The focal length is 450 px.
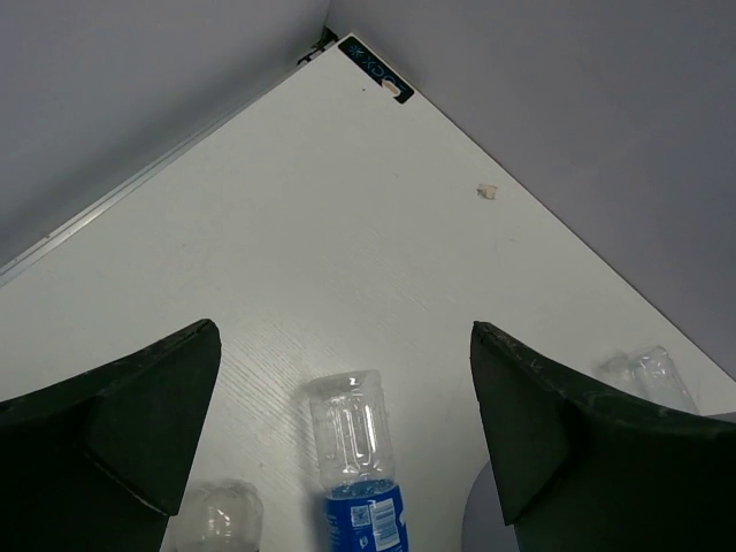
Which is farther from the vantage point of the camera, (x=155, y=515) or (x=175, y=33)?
(x=175, y=33)

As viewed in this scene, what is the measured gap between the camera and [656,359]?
1.870 feet

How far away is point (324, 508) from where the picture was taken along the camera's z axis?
1.172 ft

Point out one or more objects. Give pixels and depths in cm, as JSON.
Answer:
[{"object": "blue-label bottle", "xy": [353, 461], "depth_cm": 39.6}]

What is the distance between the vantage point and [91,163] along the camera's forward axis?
42.0 centimetres

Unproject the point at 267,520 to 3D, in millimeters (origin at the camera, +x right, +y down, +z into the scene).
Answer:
(-76, 197, 368)

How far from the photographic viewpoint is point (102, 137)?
40.8cm

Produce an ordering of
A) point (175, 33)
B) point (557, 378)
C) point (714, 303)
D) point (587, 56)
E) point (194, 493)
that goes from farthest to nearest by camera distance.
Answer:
1. point (714, 303)
2. point (587, 56)
3. point (175, 33)
4. point (194, 493)
5. point (557, 378)

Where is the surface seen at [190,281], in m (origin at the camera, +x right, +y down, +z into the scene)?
(-0.155, 0.001, 0.412)

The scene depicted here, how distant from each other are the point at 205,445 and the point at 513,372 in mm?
332

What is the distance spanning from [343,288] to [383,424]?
138mm

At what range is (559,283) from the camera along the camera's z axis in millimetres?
557

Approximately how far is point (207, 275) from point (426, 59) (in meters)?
0.370

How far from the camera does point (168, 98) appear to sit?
0.444 meters

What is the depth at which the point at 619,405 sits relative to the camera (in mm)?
78

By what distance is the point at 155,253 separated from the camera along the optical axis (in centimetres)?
41.0

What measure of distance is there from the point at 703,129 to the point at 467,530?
17.31 inches

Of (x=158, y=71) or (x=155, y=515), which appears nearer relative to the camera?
(x=155, y=515)
